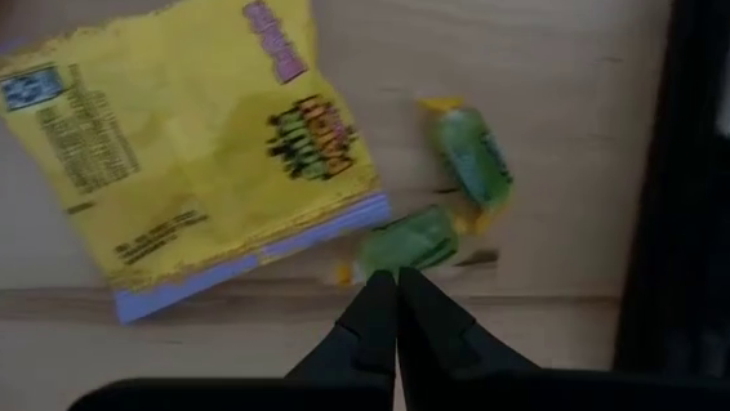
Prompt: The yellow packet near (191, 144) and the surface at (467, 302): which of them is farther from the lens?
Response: The surface at (467, 302) is further.

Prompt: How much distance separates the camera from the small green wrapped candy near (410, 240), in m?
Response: It's 0.125 m away.

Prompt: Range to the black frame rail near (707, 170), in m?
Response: The black frame rail near (707, 170) sits about 0.133 m away.

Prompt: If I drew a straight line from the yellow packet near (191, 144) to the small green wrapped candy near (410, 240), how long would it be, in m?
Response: About 0.066 m.

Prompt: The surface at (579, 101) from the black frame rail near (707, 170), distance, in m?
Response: I get 0.043 m.

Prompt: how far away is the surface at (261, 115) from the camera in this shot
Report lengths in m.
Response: That's 0.107 m.

